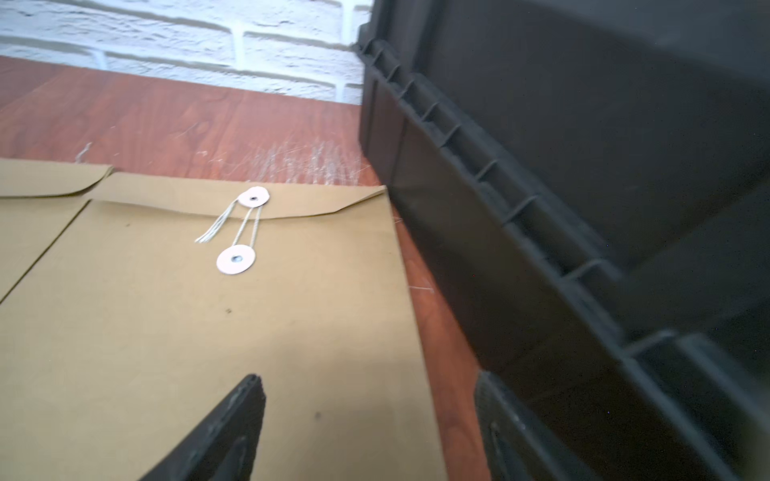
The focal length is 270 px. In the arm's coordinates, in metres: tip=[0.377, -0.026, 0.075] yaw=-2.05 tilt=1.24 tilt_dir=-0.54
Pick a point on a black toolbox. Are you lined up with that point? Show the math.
Black toolbox: pixel (583, 167)
Going straight down, the gripper lands at: (353, 425)
Offset right in the picture ≈ 0.068 m
Offset up in the picture ≈ 0.057 m
Picture right, in the arm's axes = (cos(yaw), sin(yaw)) = (cos(-2.05), sin(-2.05)) = (-0.461, -0.887)
Picture up, in the arm's axes = (-sin(yaw), cos(yaw)) = (0.887, -0.461)
Move = offset right × picture right + offset up × picture up = 0.068 × (-0.461, -0.887) + 0.057 × (0.887, -0.461) = (0.019, -0.087) m
Target = tip + move = (0.377, -0.026) + (0.019, -0.087) = (0.396, -0.113) m
Distance to move = √(0.019² + (-0.087)²) = 0.089 m
Lined up (within 0.02 m)? 0.089 ≥ 0.02, so no
